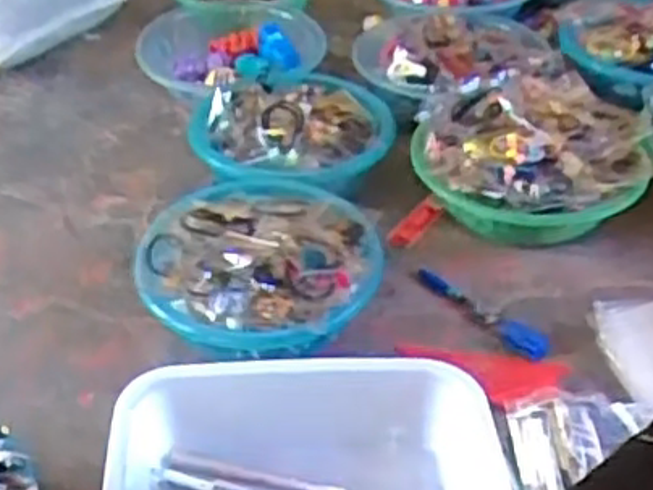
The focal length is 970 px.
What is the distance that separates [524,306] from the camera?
96.7 centimetres

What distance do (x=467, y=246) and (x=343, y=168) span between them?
0.512 feet

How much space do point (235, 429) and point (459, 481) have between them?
0.18m

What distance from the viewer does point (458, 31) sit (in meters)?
1.26

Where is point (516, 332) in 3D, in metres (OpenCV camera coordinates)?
(0.177, 0.081, 0.935)

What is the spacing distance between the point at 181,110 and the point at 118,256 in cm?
30.6

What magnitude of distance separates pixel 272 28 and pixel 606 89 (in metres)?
0.45

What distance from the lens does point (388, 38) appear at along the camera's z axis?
1279 mm

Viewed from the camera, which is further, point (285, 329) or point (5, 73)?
point (5, 73)

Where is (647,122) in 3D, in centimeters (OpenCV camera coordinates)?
(35.1, -13.6, 109.5)

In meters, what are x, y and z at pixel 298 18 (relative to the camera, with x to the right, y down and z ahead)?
(-0.041, -0.328, 1.392)

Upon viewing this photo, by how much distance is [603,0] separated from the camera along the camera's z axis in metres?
1.34

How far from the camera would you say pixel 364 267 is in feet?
2.92

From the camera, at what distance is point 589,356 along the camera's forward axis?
92.3 cm

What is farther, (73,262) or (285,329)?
(73,262)

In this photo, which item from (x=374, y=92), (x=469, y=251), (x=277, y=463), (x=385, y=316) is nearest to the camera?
(x=277, y=463)

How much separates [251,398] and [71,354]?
0.719 ft

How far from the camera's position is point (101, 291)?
989 mm

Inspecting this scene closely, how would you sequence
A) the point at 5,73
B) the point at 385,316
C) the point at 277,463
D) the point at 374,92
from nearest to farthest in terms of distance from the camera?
the point at 277,463 → the point at 385,316 → the point at 374,92 → the point at 5,73

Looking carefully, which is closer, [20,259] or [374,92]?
[20,259]

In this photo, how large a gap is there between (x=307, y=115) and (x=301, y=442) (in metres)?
0.42

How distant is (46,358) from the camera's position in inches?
36.11

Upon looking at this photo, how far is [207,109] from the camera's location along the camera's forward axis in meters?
1.10
